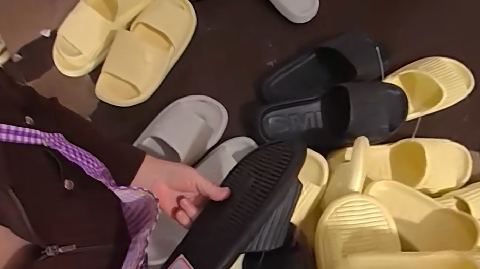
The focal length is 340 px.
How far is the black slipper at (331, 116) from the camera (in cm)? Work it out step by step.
Opposite edges: (255, 132), (409, 105)
Real span across the view ~ 27.7 cm
Span in the image = sqrt((409 - 255)**2 + (132 - 105)**2) = 156 px
Depth = focal length * real span / span in the image = 340 * 27.7 / 156 = 60.4 cm
